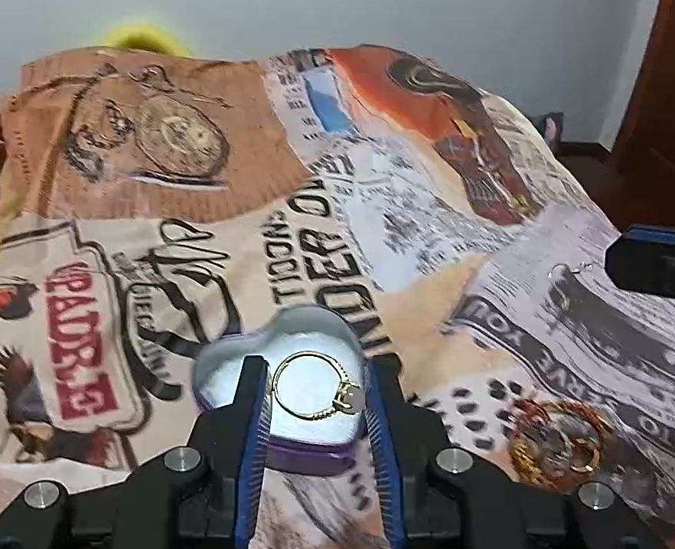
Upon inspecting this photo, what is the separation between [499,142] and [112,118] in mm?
525

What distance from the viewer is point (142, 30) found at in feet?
3.710

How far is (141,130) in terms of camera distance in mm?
511

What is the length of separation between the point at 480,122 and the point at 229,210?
1.324 ft

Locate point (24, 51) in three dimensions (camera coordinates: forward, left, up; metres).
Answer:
(1.039, 0.918, 0.646)

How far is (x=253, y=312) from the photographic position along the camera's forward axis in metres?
0.325

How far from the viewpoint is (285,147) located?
62.8 centimetres

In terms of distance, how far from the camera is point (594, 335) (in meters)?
0.314

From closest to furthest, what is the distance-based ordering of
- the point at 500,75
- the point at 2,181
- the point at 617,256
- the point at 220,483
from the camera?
the point at 220,483
the point at 617,256
the point at 2,181
the point at 500,75

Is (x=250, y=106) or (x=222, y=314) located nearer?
(x=222, y=314)

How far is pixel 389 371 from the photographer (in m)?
0.117

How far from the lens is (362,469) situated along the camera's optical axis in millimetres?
240

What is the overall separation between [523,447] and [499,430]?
0.054 ft

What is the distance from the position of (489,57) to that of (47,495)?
1.859 metres

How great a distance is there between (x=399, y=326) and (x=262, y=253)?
118mm

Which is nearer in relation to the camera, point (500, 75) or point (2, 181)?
point (2, 181)

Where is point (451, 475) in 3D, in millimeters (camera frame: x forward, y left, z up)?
(78, -21, -37)

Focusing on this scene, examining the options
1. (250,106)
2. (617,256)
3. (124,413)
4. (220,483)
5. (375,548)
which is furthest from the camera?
(250,106)

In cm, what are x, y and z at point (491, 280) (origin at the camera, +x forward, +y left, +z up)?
(32.2, -10.9, -0.5)

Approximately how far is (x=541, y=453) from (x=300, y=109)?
62.5 cm

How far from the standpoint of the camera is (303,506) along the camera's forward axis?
8.97 inches

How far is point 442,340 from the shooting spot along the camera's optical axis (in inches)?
11.38
